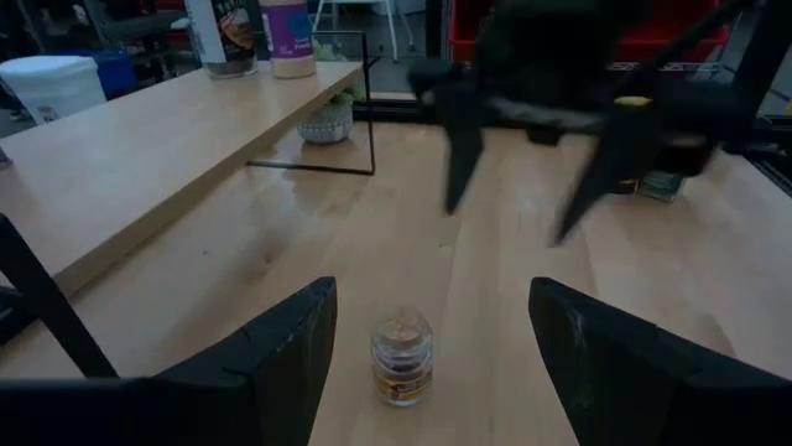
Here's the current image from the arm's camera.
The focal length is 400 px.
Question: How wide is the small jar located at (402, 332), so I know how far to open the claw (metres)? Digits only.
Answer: 0.038

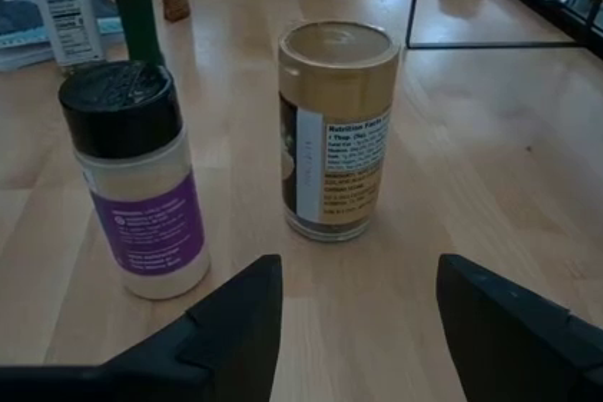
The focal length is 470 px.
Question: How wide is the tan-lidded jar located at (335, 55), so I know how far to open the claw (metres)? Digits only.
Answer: 0.054

